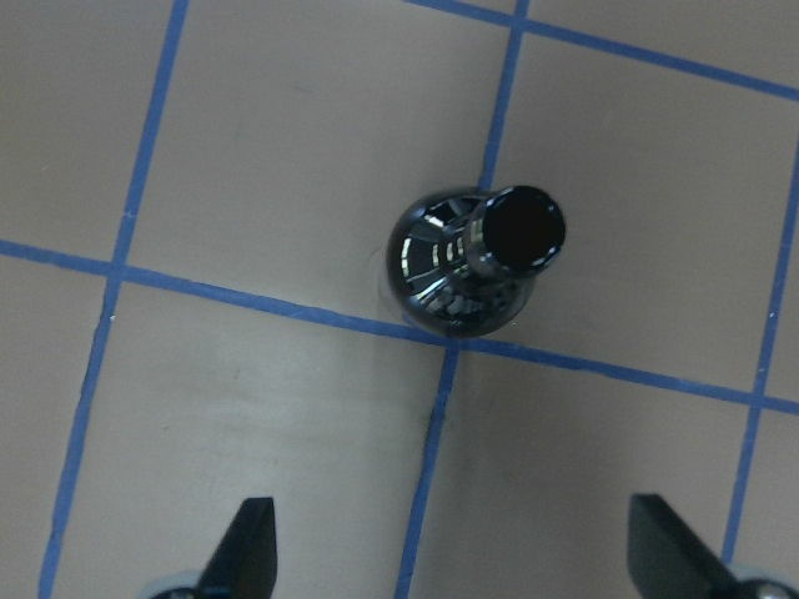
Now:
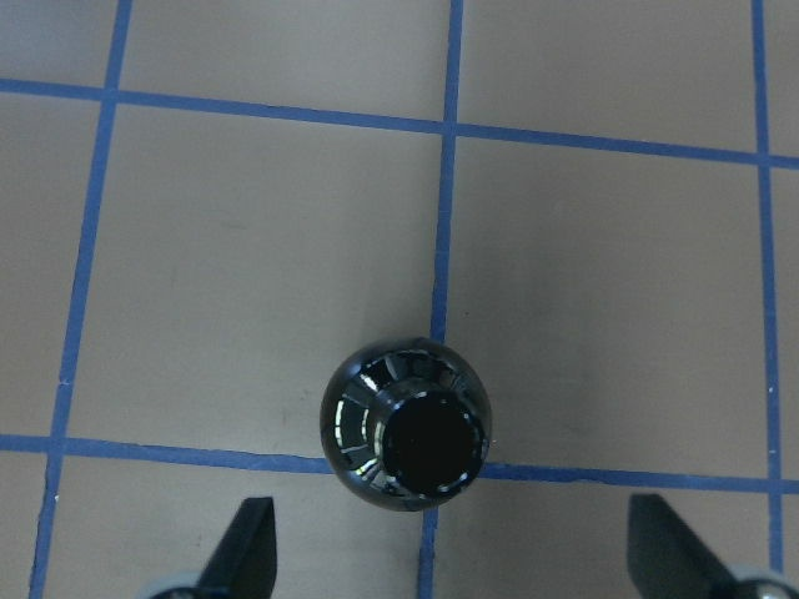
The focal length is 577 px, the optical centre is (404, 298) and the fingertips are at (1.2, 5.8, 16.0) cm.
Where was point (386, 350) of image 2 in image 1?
[448, 195]
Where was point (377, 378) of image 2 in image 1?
[442, 217]
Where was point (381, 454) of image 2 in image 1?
[481, 238]
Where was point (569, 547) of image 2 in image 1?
[566, 426]
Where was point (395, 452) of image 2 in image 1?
[488, 237]
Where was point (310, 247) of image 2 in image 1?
[371, 118]
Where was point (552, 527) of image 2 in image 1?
[553, 406]
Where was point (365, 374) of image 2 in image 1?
[430, 215]
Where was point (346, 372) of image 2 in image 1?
[410, 216]
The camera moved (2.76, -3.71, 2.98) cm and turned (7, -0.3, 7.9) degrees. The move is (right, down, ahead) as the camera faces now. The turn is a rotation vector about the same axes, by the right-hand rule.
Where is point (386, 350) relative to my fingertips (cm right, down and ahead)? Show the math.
In image 1: (448, 195)
Lens distortion: small
With the camera's turn undone = (448, 195) rotated by (-7, 0.3, -7.9) degrees = (441, 261)
Disparity in y = 261 - 350 = -89 px
Pixels from centre = 261 - 298 = -37 px
Depth = (focal length * move down - pixels from centre * move ahead) / disparity = (577 * (-3.71) - (-37) * 2.98) / (-89) = (-2140.67 - (-110.26)) / (-89) = -2030.41 / (-89) = 22.8 cm
Right of the camera = (x - centre x) * depth / focal length = (386 - 404) * 22.8 / 577 = -0.7 cm
Down from the camera = (y - centre y) * depth / focal length = (350 - 298) * 22.8 / 577 = 2.1 cm
Offset = (right, down, depth) - fingertips = (-0.7, 2.1, 22.8) - (1.2, 5.8, 16.0) = (-1.9, -3.7, 6.8) cm
Between the fingers? no
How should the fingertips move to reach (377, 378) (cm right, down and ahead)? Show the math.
In image 1: (442, 217)
Lens distortion: small
With the camera's turn undone = (442, 217) rotated by (-7, 0.3, -7.9) degrees = (438, 283)
Disparity in y = 283 - 378 = -95 px
Pixels from centre = 283 - 298 = -15 px
Depth = (focal length * move down - pixels from centre * move ahead) / disparity = (577 * (-3.71) - (-15) * 2.98) / (-95) = (-2140.67 - (-44.7)) / (-95) = -2095.97 / (-95) = 22.1 cm
Right of the camera = (x - centre x) * depth / focal length = (377 - 404) * 22.1 / 577 = -1.0 cm
Down from the camera = (y - centre y) * depth / focal length = (378 - 298) * 22.1 / 577 = 3.1 cm
Offset = (right, down, depth) - fingertips = (-1.0, 3.1, 22.1) - (1.2, 5.8, 16.0) = (-2.2, -2.7, 6.1) cm
Between the fingers? no
